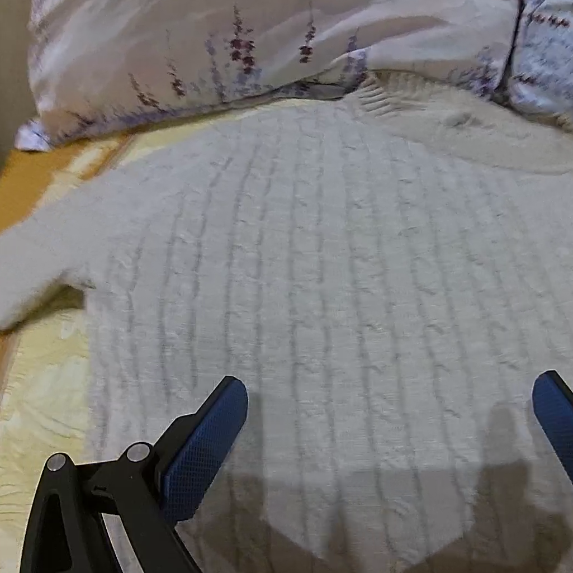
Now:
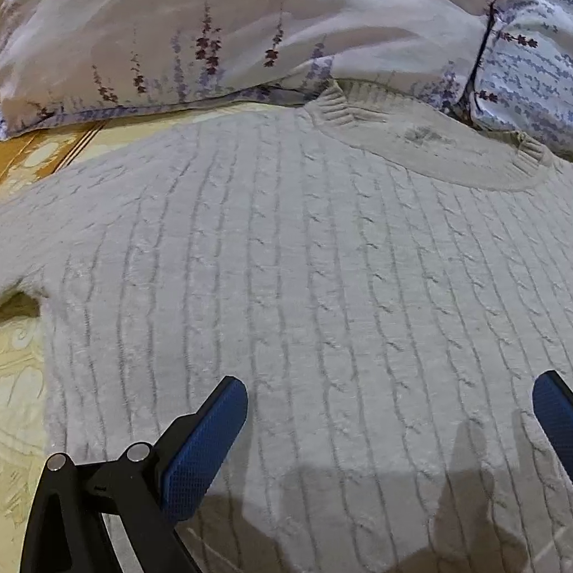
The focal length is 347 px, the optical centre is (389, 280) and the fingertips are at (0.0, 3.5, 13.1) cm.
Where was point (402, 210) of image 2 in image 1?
[445, 195]
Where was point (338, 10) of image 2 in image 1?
[368, 3]
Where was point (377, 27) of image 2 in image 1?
[408, 16]
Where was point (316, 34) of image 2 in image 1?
[348, 28]
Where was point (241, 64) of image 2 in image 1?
[276, 62]
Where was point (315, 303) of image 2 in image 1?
[357, 287]
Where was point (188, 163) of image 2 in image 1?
[229, 158]
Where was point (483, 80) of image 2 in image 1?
[520, 64]
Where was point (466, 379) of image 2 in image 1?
[510, 362]
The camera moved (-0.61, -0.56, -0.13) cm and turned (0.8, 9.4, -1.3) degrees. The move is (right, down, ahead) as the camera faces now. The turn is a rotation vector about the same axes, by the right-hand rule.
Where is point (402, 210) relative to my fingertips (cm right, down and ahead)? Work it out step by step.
In image 1: (445, 195)
Lens distortion: too large to triangulate
Depth by eye ~ 19.3 cm
Right of the camera = (x - centre x) * depth / focal length = (402 - 389) * 19.3 / 347 = 0.7 cm
Down from the camera = (y - centre y) * depth / focal length = (210 - 280) * 19.3 / 347 = -3.9 cm
From the fingertips = (right, down, depth) - fingertips = (0.7, -3.9, 19.3) - (0.0, 3.5, 13.1) = (0.7, -7.4, 6.2) cm
If I closed now, would that point be between the fingertips? no
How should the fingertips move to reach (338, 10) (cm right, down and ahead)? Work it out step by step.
In image 1: (368, 3)
Lens distortion: too large to triangulate
Depth by eye ~ 19.3 cm
Right of the camera ~ -3.7 cm
Down from the camera ~ -19.6 cm
From the fingertips = (right, down, depth) - fingertips = (-3.7, -19.6, 19.3) - (0.0, 3.5, 13.1) = (-3.7, -23.1, 6.2) cm
If I closed now, would that point be between the fingertips? no
